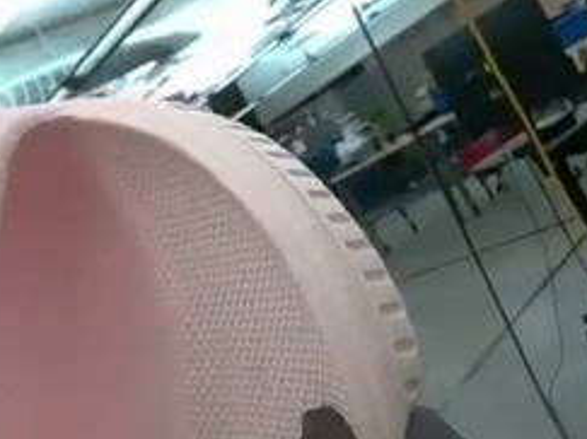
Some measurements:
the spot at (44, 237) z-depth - 0.4 ft
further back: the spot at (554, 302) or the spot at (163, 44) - the spot at (163, 44)
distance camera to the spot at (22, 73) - 17.8 ft
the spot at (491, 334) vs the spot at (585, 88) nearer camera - the spot at (585, 88)
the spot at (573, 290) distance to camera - 14.2 ft
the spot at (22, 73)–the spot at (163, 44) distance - 3.2 ft
